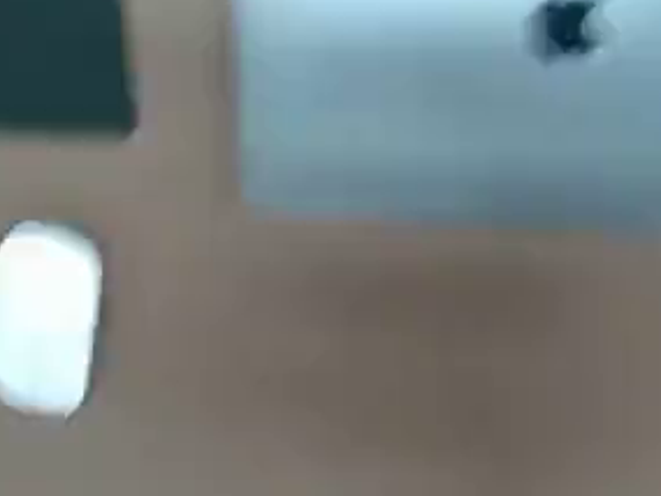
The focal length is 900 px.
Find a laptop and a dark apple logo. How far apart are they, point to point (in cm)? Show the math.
Laptop: at (629, 22), depth ≈ 41.1 cm
Dark apple logo: at (562, 26), depth ≈ 41.3 cm
Difference across the image ≈ 3.1 cm
Depth difference = 41.3 - 41.1 = 0.2 cm
Straight-line distance = √(difference across the image² + depth difference²) = √(3.1² + 0.2²) = 3.1 cm
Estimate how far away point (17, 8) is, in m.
0.428
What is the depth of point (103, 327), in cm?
51.0
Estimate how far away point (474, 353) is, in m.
0.507
